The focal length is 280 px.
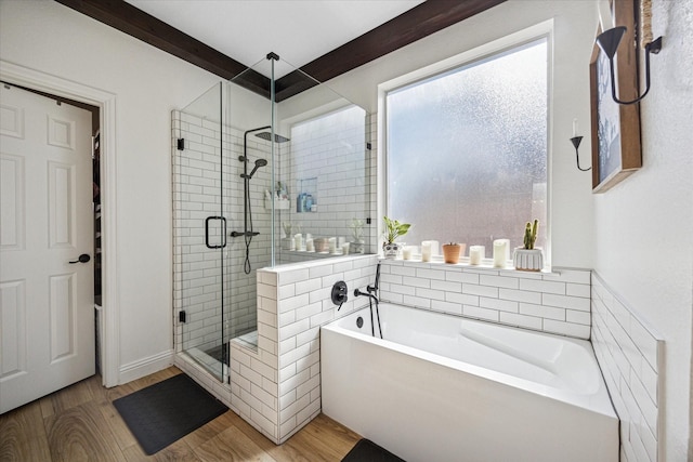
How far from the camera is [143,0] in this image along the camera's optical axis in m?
2.01

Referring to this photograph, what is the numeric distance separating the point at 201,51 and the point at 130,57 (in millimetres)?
556

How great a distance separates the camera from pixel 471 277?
1.97m

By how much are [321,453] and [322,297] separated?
2.75 ft

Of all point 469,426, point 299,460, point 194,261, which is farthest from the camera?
point 194,261

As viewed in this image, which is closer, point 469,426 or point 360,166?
point 469,426

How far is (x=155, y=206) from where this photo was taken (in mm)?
2354

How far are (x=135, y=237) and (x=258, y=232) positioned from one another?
1.14 m

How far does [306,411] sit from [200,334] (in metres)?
1.24

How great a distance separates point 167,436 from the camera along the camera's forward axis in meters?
1.62

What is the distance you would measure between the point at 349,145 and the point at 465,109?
0.95m

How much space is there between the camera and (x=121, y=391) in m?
2.05

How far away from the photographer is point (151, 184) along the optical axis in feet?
7.61

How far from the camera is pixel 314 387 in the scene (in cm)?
178

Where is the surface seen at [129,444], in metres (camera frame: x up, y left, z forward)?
(-1.21, 1.23, 1.57)

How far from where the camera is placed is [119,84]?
7.03 ft

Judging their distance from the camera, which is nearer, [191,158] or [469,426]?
[469,426]

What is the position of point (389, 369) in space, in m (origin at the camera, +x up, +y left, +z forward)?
(-0.74, -0.23, 1.48)

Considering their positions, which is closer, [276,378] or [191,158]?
[276,378]

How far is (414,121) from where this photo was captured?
2.41 m

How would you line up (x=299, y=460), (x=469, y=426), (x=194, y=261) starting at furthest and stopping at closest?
(x=194, y=261)
(x=299, y=460)
(x=469, y=426)

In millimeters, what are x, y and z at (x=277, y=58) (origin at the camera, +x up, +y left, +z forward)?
(1019, 407, 1640)

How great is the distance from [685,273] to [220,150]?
2.49m
